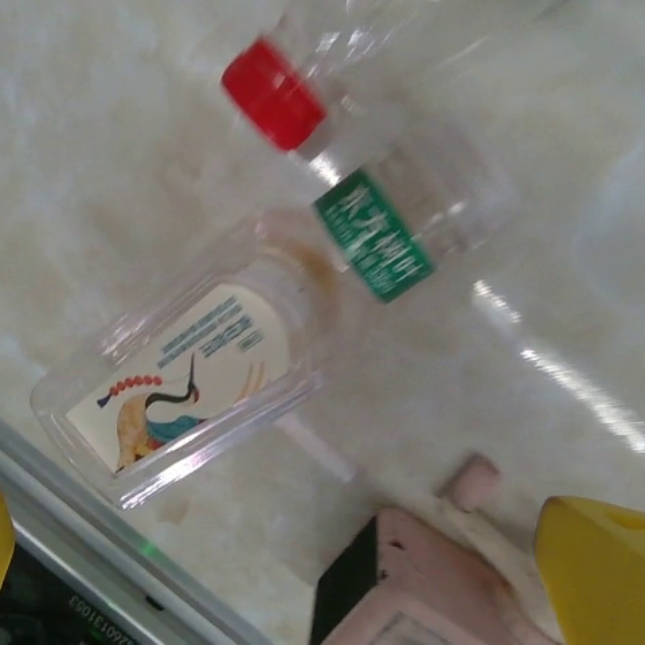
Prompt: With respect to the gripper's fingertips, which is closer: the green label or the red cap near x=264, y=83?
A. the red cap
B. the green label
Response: B

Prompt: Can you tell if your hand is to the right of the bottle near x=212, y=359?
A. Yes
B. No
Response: A

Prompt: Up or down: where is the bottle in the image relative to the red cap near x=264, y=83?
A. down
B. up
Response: A

